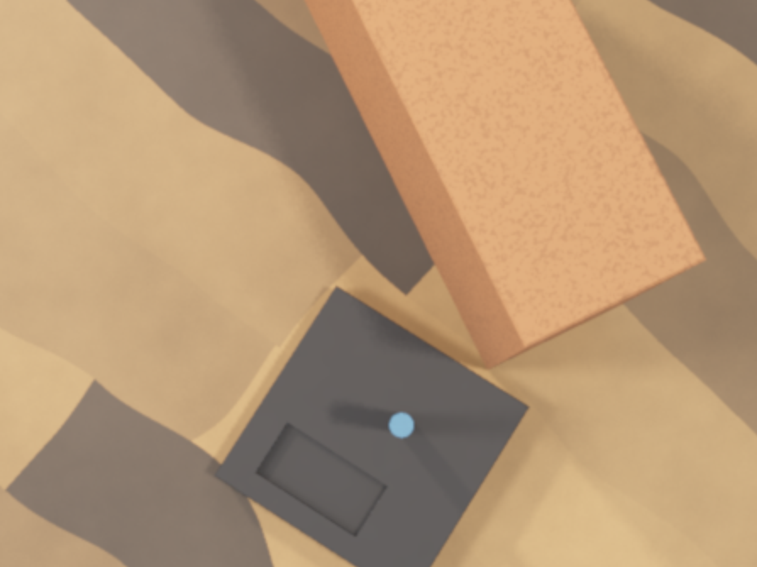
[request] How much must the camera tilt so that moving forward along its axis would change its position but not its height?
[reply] 82 deg
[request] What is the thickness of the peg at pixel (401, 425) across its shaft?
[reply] 0.3 in
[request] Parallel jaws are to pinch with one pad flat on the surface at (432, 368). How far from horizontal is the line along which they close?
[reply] 90 deg
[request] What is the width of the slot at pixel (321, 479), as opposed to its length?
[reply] 0.9 in
